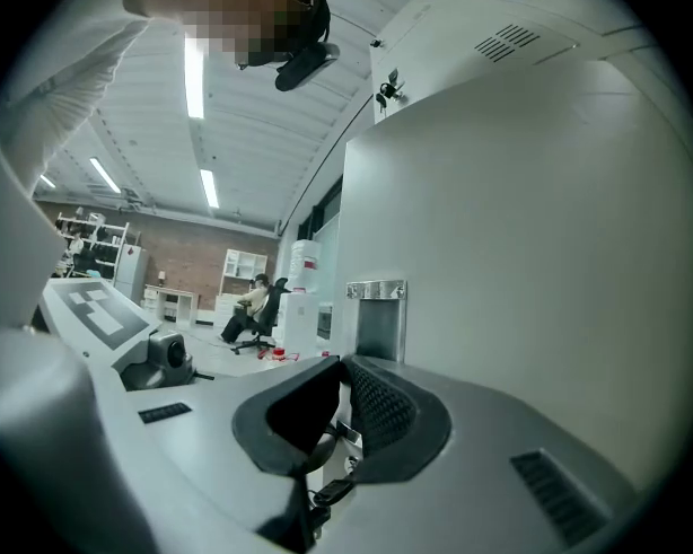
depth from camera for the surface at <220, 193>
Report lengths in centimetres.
295

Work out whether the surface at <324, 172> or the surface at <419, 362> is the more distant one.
surface at <324, 172>

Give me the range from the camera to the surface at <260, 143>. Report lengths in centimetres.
192

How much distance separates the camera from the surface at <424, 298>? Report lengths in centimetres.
10

